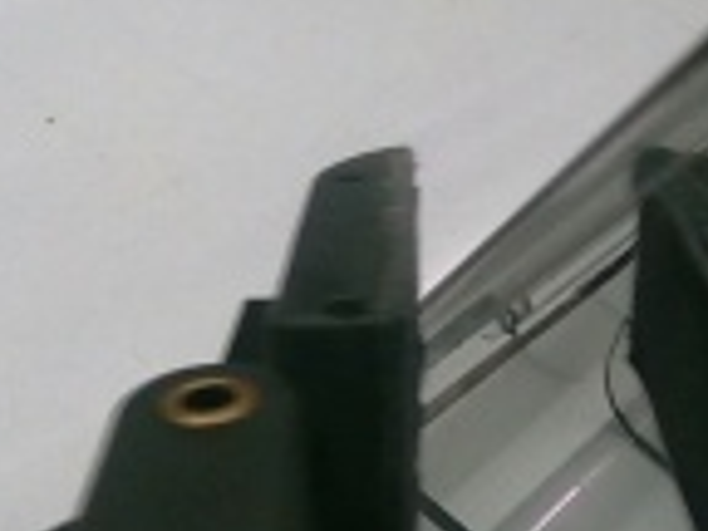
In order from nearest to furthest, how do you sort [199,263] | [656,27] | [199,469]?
[199,469]
[199,263]
[656,27]

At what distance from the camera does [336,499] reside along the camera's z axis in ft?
0.260

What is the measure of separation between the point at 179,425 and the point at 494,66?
0.213 metres

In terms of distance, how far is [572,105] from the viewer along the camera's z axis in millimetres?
263

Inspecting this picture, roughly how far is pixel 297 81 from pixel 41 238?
0.074 m

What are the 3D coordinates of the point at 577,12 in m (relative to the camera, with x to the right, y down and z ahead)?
(0.062, -0.070, 0.292)

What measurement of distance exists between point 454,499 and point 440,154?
0.297 feet

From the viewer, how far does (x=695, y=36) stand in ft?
0.957

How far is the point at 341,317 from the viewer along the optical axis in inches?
3.09

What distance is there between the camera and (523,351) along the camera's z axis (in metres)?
0.159

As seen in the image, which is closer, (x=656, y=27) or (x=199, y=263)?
(x=199, y=263)

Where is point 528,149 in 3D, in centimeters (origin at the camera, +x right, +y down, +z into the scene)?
(4.1, -2.7, 24.9)

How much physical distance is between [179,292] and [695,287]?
0.451 ft

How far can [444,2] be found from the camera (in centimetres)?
28.8

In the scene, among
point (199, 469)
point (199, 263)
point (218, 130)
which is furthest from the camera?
point (218, 130)

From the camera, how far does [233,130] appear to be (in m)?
0.243

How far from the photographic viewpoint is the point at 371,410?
0.257 ft

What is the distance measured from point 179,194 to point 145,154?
14mm

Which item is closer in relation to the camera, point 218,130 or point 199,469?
point 199,469

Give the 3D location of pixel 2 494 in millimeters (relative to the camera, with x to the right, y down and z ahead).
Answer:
(-55, 36, 175)

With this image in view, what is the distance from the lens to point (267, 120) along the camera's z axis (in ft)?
0.807

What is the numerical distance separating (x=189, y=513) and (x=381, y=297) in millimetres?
24
